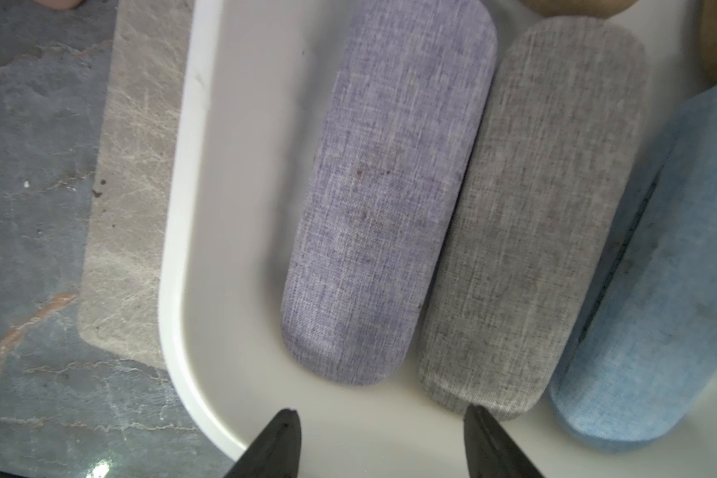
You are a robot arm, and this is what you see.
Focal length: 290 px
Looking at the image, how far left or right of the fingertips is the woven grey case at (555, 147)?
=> 6.2 cm to the right
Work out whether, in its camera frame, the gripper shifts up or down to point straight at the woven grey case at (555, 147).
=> up
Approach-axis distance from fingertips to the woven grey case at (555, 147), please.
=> ~4.9 cm
